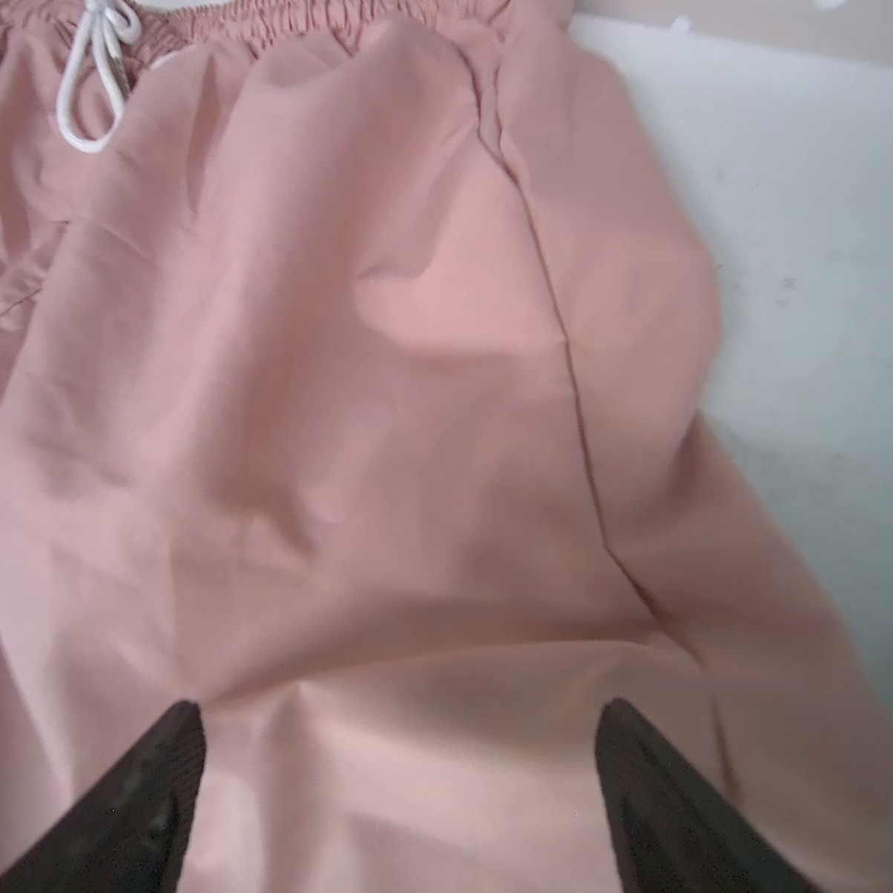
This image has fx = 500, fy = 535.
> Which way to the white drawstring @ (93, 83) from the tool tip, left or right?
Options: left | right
left
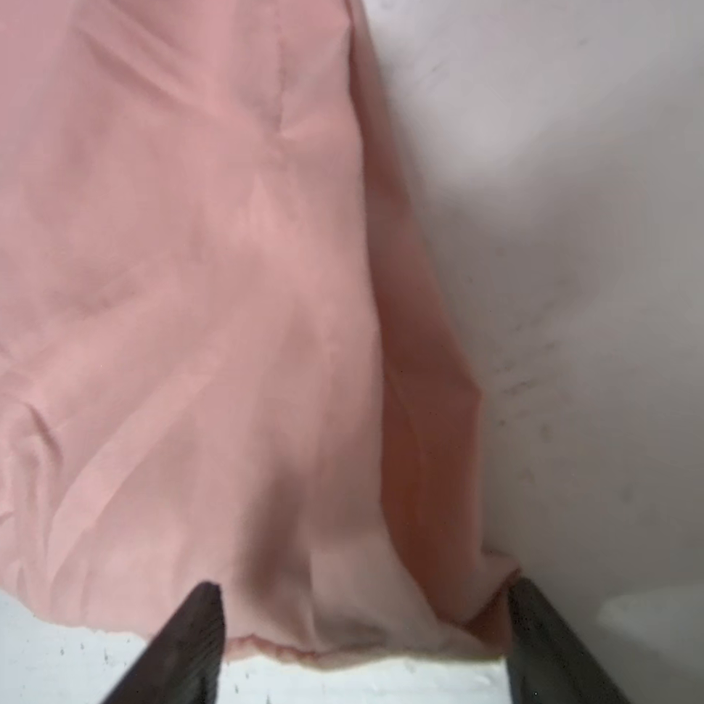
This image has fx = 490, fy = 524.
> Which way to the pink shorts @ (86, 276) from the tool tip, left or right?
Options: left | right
left
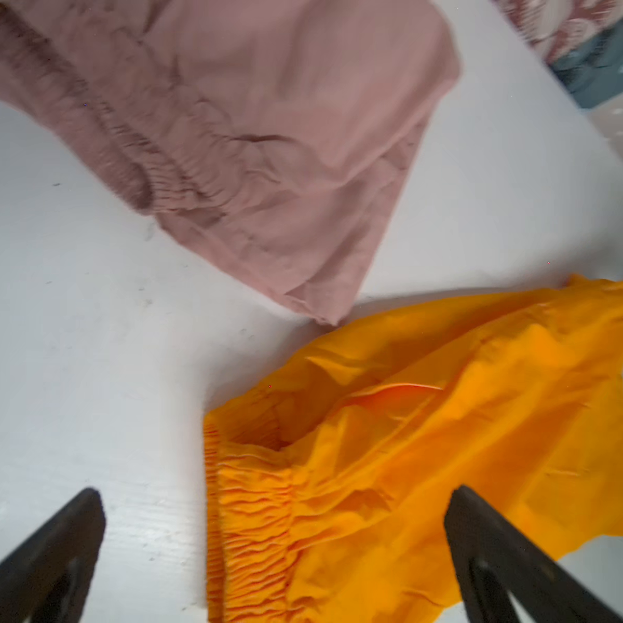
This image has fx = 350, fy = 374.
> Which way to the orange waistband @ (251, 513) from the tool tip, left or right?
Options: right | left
left
